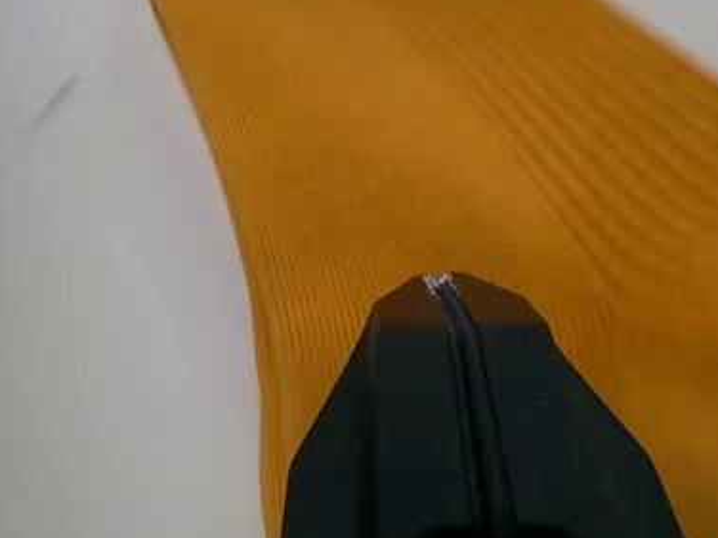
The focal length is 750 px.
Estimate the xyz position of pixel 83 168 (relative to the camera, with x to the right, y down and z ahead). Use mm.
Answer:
(-54, -20, 145)

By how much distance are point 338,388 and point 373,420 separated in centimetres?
1.0

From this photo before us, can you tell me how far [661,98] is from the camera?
0.115m

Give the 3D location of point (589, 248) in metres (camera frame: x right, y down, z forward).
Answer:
(0.034, -0.003, 0.108)

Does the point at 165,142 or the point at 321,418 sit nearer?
the point at 321,418

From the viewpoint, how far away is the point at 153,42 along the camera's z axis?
0.164m

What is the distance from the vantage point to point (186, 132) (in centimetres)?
14.6

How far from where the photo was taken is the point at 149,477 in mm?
109

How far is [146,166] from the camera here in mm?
143

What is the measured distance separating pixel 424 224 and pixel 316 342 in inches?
0.96

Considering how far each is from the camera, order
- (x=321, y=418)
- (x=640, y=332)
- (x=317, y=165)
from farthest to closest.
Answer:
1. (x=317, y=165)
2. (x=640, y=332)
3. (x=321, y=418)

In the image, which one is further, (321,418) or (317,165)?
(317,165)

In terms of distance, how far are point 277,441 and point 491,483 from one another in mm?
51

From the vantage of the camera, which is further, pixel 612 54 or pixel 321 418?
pixel 612 54

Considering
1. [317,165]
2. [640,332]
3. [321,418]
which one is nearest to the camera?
[321,418]

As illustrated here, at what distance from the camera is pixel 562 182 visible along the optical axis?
11.5 centimetres

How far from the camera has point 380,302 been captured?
0.085m

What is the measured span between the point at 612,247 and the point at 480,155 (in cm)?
2.6

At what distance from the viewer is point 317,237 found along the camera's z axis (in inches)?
4.60

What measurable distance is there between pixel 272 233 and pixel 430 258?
26 millimetres

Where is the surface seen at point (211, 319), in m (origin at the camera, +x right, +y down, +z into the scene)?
(-0.024, 0.008, 0.122)

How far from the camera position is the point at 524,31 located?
13.4 cm
